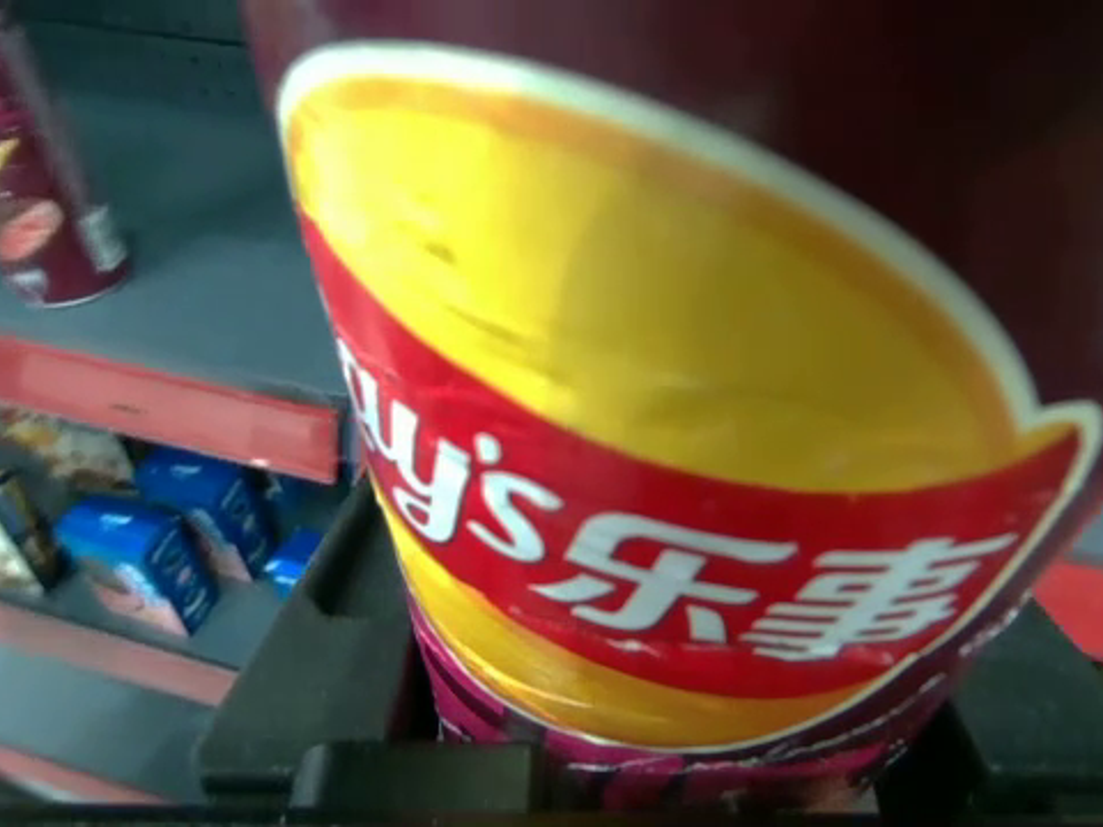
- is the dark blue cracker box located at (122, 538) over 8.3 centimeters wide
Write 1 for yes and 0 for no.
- 1
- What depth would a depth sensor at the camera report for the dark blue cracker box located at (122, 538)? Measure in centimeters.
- Approximately 66.5 centimeters.
